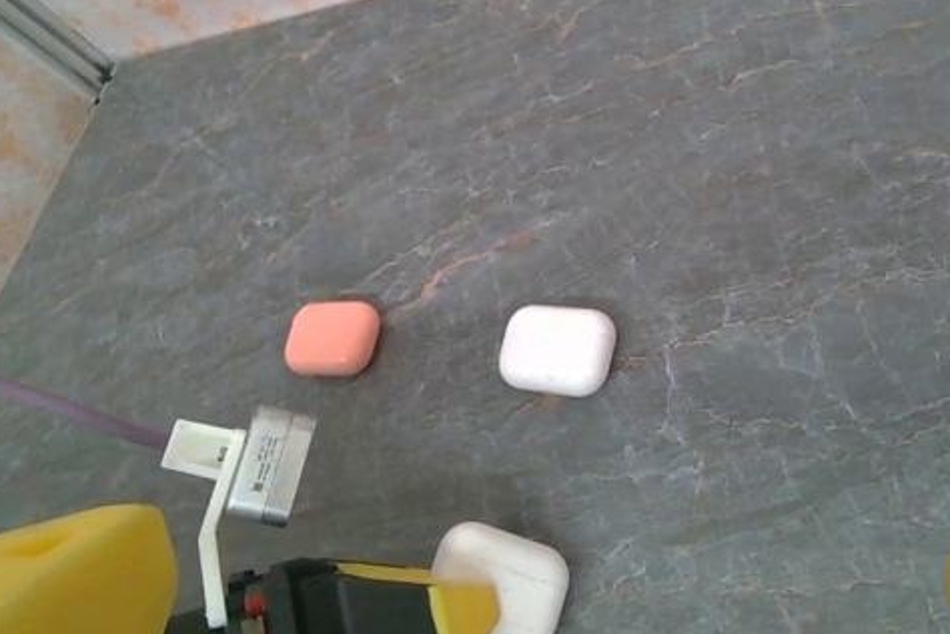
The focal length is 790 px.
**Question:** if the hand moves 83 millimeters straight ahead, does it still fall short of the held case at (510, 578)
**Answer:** Yes.

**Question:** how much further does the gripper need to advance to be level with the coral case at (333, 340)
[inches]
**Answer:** Approximately 12.4 inches.

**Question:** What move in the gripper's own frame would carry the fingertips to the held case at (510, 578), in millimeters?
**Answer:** Left 20 millimeters, down 194 millimeters, forward 163 millimeters.

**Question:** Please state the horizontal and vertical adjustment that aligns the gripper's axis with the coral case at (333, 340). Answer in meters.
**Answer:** Left 0.130 meters, down 0.175 meters.

